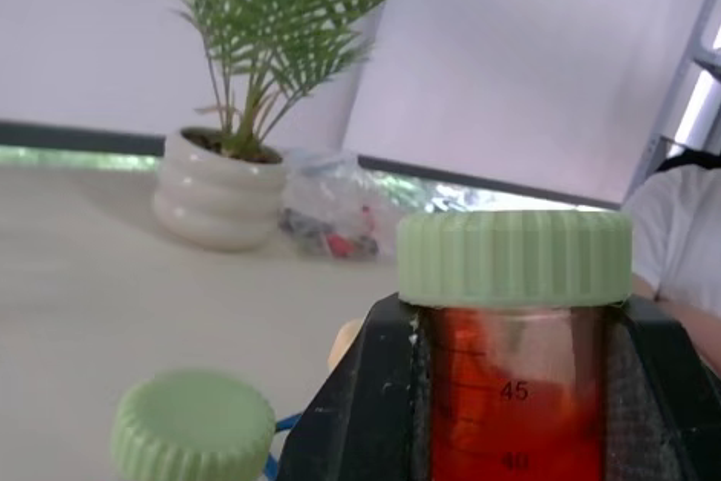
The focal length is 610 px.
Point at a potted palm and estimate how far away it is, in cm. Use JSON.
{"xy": [276, 6], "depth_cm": 42.3}
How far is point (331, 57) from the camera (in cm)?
47.8
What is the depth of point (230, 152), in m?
0.496
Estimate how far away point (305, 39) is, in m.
0.448
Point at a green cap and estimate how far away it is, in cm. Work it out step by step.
Position in the image: (195, 431)
Edge pixels: (114, 431), (269, 441)
Size in the image = √((269 − 114)² + (441 − 431)²) = 155 px
Actual size ≈ 3.3 cm
Distance from the camera = focal length × actual size / size in the image = 610 × 3.3 / 155 = 13.0 cm
